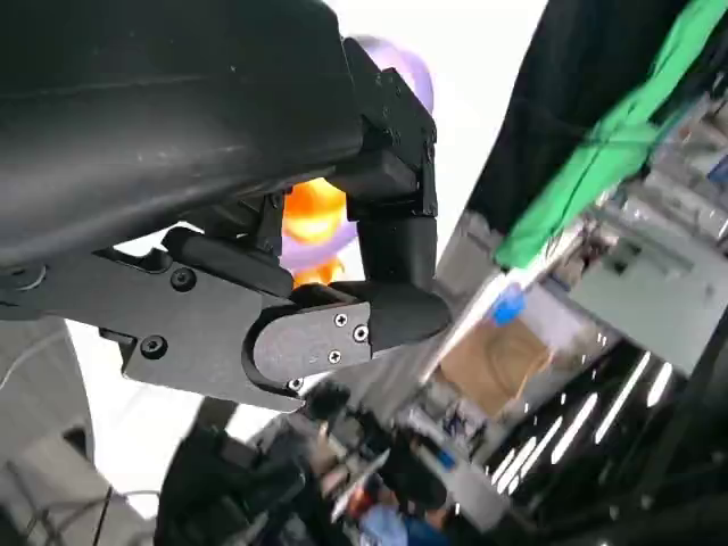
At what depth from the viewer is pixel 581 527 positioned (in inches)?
145.22

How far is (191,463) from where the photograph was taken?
0.33 metres

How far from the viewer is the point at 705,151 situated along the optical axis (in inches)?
182.19

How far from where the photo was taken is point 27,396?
121.0cm

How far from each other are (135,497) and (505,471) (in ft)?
16.68

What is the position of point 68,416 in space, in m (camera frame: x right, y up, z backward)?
(-0.937, -0.445, -1.378)

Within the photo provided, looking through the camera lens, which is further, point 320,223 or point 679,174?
point 679,174

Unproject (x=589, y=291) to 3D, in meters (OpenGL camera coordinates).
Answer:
(0.596, -0.047, -1.210)

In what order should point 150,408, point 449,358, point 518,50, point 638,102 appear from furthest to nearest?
point 449,358 → point 638,102 → point 518,50 → point 150,408

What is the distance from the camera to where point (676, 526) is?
118.40 inches

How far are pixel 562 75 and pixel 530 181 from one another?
0.19 metres

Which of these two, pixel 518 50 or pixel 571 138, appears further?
pixel 571 138

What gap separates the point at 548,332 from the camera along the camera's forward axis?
514.3 centimetres

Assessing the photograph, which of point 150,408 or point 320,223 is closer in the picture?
point 320,223

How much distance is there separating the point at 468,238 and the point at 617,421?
416.5cm

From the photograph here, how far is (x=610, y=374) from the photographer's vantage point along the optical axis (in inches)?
185.05

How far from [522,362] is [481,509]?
13.638 feet

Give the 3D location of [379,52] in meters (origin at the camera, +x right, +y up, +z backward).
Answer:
(0.006, 0.146, -0.292)

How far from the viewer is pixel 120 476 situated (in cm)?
43.4

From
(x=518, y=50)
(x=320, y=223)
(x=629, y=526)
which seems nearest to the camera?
(x=320, y=223)

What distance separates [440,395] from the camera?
504.2 centimetres

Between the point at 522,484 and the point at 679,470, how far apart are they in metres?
1.74

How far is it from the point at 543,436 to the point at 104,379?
209.69 inches
